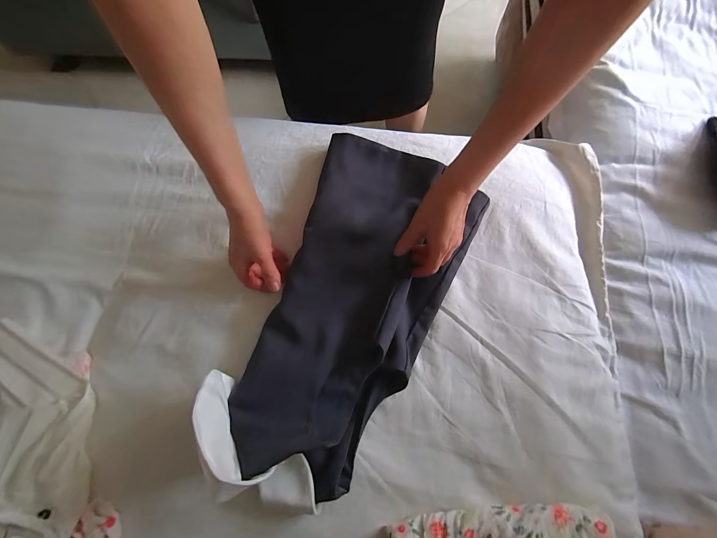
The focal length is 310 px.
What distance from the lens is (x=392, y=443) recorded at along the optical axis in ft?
1.277

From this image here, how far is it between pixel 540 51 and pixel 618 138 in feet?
1.218

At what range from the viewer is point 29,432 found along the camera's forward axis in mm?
394

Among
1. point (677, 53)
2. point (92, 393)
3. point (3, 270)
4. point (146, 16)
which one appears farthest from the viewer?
point (677, 53)

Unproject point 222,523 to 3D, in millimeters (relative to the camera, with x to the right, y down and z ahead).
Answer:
(-161, 302, 365)

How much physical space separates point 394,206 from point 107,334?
0.473 metres

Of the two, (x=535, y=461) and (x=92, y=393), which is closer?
(x=535, y=461)

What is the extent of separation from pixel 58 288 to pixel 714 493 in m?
0.929

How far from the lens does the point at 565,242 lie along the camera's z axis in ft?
1.590

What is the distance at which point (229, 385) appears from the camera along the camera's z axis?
39.2 cm

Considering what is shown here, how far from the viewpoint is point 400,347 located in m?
0.404

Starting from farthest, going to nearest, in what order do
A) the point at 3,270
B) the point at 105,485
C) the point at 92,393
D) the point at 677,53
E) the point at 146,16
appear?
the point at 677,53, the point at 3,270, the point at 92,393, the point at 105,485, the point at 146,16

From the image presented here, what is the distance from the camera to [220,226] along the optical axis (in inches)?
19.60

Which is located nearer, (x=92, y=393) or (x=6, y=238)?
(x=92, y=393)

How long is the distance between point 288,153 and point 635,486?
66.8cm

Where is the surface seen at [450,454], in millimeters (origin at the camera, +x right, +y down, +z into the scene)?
(116, 233, 388)

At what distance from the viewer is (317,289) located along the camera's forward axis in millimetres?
430

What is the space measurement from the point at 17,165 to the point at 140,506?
2.032ft

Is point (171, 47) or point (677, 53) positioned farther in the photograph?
point (677, 53)

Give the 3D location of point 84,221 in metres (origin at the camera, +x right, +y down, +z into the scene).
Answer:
(-0.458, -0.080, 0.516)

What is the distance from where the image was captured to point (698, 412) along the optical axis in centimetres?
40.5

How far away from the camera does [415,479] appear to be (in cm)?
37.6

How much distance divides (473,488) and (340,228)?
373 millimetres
